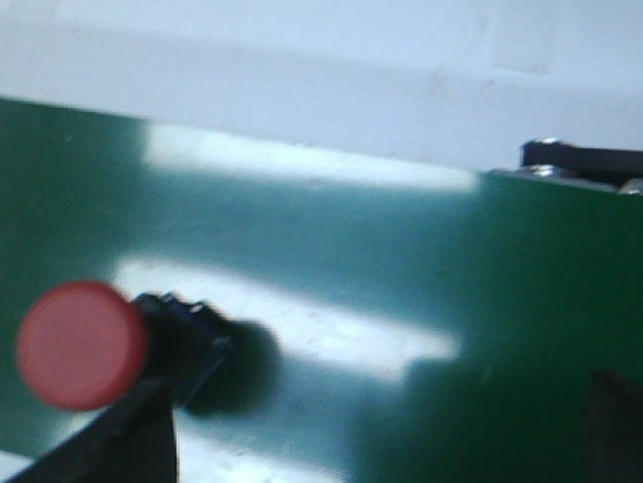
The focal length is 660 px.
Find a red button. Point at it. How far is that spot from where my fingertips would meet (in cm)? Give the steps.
Where the fingertips would meet: at (393, 426), depth ≈ 11.7 cm
Red button: at (82, 340), depth ≈ 16.7 cm
Forward = object depth - fingertip depth = 16.7 - 11.7 = 5.0 cm
Right of the fingertips ≈ -7.6 cm
Down from the fingertips ≈ -0.8 cm
Straight-line distance = sqrt(forward^2 + right^2 + down^2) = sqrt(5.0^2 + (-7.6)^2 + (-0.8)^2) = 9.1 cm
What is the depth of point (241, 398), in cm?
25.1
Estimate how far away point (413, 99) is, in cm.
34.4
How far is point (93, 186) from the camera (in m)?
0.275
